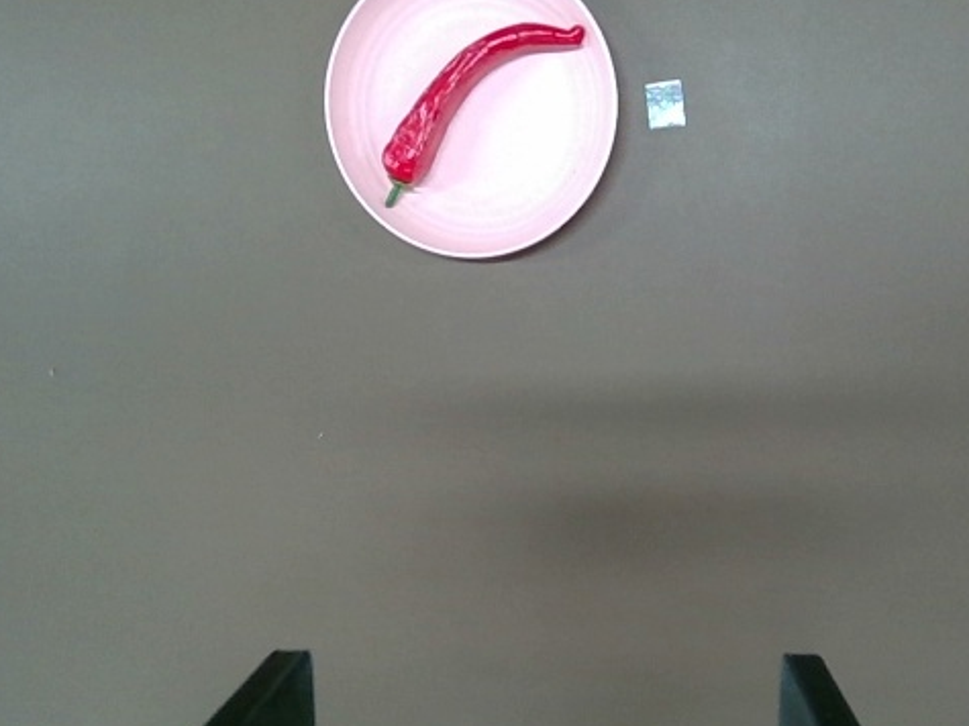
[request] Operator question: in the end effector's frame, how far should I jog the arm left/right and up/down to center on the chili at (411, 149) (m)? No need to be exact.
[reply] Left 0.12 m; up 0.18 m.
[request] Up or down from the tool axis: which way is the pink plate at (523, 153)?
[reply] Up.
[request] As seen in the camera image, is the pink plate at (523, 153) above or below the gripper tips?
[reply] Above.
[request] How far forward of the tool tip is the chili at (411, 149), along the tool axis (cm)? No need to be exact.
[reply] 38 cm.
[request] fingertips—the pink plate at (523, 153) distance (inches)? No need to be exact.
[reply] 17 in.
